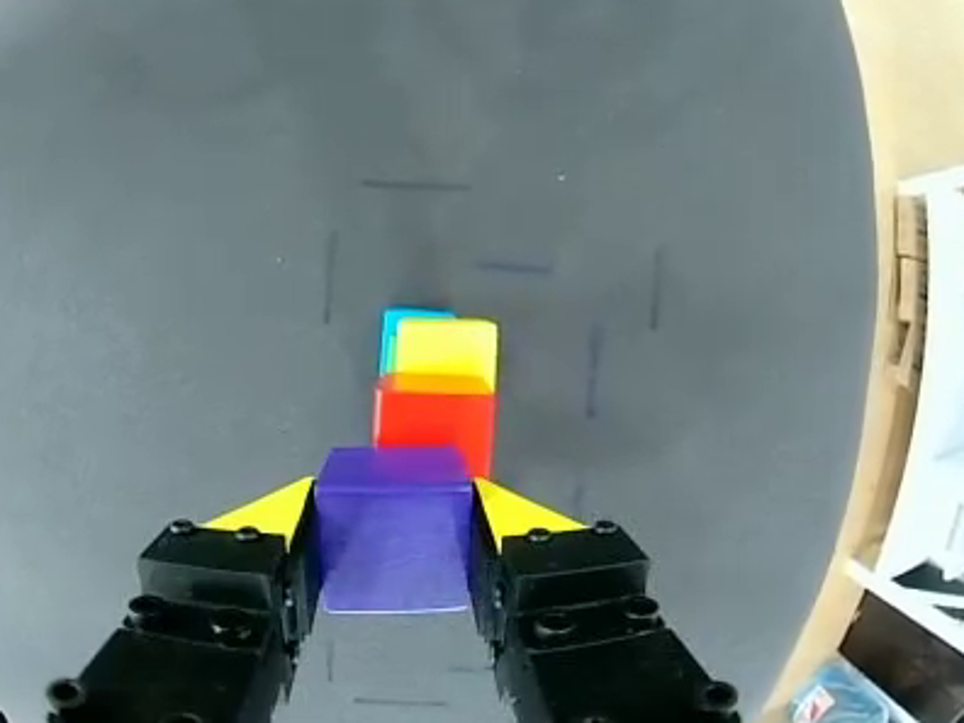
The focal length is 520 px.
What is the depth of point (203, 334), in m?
0.24
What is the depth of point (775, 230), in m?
0.23
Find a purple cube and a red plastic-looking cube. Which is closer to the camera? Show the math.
Purple cube: at (393, 505), depth ≈ 9.8 cm
Red plastic-looking cube: at (422, 412), depth ≈ 13.0 cm
Comparison: 9.8 < 13.0
Closer to the camera: purple cube
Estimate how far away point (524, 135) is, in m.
0.24
